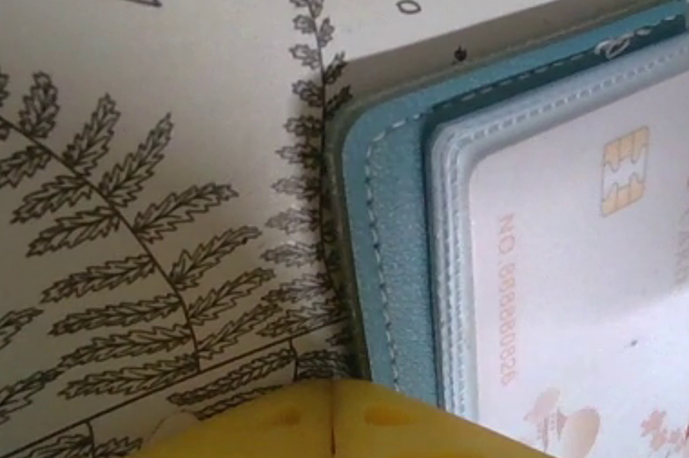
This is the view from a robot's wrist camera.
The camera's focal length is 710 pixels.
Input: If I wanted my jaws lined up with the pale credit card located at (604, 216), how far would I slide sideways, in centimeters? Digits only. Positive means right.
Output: 3.7
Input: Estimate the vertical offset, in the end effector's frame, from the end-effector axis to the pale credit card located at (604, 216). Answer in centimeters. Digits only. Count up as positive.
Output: 2.2
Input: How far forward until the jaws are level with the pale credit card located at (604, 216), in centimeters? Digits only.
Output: 1.3
